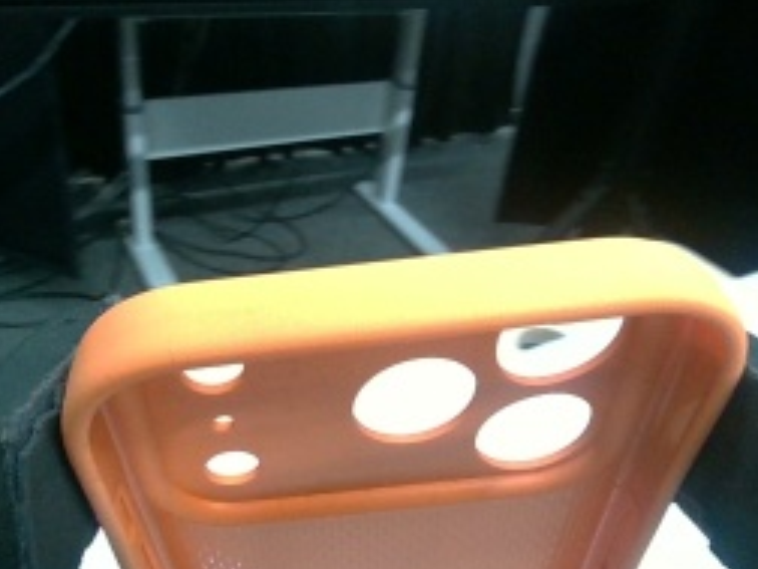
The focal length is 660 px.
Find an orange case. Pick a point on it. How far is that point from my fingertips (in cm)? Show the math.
Where the fingertips would meet: at (380, 339), depth ≈ 11.4 cm
Orange case: at (389, 498), depth ≈ 9.0 cm
Ahead = object depth − fingertip depth = 9.0 − 11.4 = -2.4 cm
Right of the fingertips ≈ -0.1 cm
Down from the fingertips ≈ 2.0 cm
Distance = √(ahead² + right² + down²) = √((-2.4)² + (-0.1)² + 2.0²) = 3.1 cm
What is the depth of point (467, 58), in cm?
235.9
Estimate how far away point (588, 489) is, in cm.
9.0
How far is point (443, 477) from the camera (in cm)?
8.9
